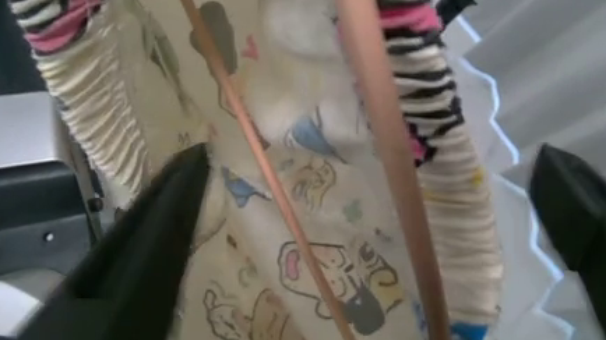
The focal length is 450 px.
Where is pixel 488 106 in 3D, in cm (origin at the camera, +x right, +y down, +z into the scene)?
(58.3, -19.9, 137.7)

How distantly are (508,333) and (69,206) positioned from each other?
114.3 cm

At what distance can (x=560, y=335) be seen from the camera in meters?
1.180

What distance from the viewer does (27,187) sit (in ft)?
1.123

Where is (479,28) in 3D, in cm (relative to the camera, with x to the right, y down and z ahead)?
(58.3, -46.6, 144.3)

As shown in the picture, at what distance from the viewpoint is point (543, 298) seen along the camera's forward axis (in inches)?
47.52

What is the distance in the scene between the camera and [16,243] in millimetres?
348

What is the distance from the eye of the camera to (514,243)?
4.079 feet

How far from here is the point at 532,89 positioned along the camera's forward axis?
1274mm

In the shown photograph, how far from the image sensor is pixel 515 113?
52.51 inches

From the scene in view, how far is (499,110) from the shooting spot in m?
1.381

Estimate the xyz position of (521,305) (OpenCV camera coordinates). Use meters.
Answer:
(0.595, 0.370, 1.180)

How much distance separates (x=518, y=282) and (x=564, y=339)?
0.199 m

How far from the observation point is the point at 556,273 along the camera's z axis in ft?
4.052
